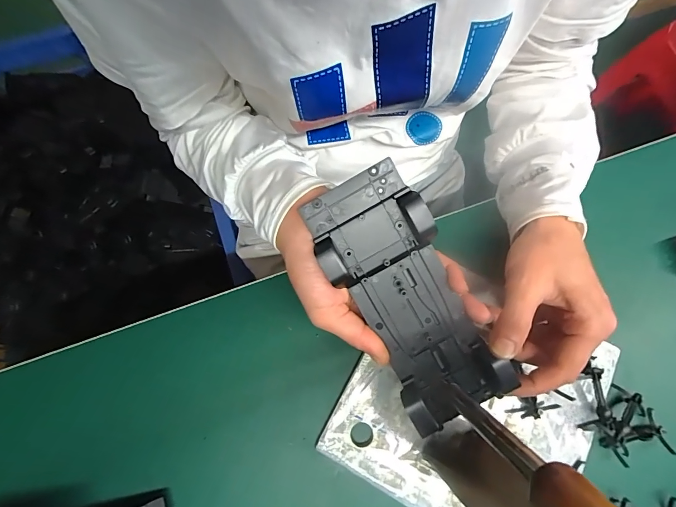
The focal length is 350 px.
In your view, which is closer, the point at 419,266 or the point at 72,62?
the point at 419,266

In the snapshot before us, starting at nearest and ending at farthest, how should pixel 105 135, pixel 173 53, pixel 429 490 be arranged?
pixel 173 53
pixel 429 490
pixel 105 135

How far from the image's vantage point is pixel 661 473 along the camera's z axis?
11.27 inches

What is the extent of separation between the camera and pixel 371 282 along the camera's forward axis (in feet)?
0.82

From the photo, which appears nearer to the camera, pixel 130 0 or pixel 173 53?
pixel 130 0

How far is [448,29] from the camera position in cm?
23.9

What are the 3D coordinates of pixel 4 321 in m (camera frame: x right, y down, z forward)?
(-0.739, 0.151, 0.773)

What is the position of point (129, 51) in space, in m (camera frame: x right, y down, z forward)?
(-0.142, -0.138, 0.238)

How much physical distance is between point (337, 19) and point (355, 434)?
0.30m

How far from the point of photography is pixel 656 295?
34.1cm

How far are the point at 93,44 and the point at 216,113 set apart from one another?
0.10 m

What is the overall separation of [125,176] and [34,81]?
12.60 inches

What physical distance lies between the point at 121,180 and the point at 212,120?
0.59m

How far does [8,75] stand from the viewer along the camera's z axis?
803mm

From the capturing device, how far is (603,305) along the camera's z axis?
0.795 feet

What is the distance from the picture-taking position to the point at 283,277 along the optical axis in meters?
0.32

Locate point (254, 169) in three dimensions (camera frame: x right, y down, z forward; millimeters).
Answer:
(-68, -69, 285)

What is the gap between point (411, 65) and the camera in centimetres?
26.1

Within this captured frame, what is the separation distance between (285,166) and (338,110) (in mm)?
63

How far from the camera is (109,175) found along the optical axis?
0.78 meters

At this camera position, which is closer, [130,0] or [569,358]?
[130,0]

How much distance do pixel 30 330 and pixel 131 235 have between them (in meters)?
0.29

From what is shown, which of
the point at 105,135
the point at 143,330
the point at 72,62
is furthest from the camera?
the point at 72,62
